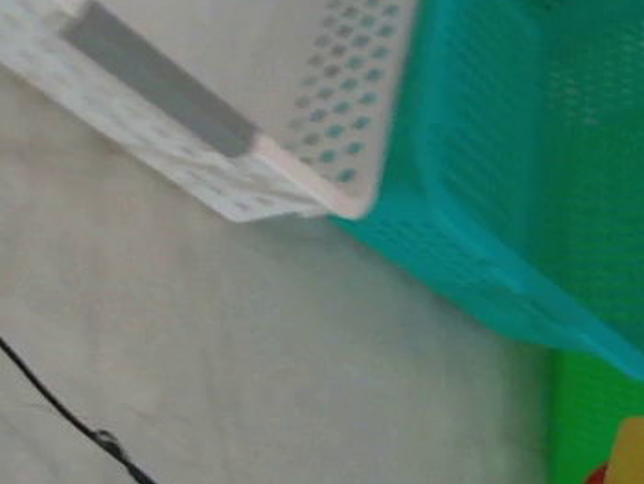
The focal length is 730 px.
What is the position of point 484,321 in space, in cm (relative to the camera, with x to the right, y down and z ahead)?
(10.3, 5.0, 48.5)

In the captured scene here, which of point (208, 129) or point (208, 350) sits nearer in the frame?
point (208, 129)

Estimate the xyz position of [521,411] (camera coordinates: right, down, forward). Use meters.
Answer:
(0.134, 0.114, 0.520)

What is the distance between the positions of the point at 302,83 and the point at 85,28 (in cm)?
18.0

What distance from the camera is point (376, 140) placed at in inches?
12.62

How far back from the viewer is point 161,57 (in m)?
0.242

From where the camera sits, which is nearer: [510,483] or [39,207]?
[39,207]

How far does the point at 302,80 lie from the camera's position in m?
0.392

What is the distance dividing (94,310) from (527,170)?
373 mm

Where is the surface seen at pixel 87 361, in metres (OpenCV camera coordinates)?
(-0.097, 0.050, 0.295)

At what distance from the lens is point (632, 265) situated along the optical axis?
49.3cm

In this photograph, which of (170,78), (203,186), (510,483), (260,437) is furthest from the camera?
(510,483)

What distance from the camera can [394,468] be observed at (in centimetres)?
41.9

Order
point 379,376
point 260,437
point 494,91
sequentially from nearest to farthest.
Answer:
point 260,437 < point 379,376 < point 494,91

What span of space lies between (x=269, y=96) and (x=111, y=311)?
151 mm

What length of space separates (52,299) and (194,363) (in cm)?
7.5

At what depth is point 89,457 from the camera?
0.952 feet

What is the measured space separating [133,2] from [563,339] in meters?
0.307

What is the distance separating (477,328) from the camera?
0.499 metres

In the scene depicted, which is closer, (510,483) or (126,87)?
(126,87)

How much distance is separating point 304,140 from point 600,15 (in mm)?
352

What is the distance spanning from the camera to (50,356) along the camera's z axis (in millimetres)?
284

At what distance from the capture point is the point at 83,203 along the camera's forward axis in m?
0.304
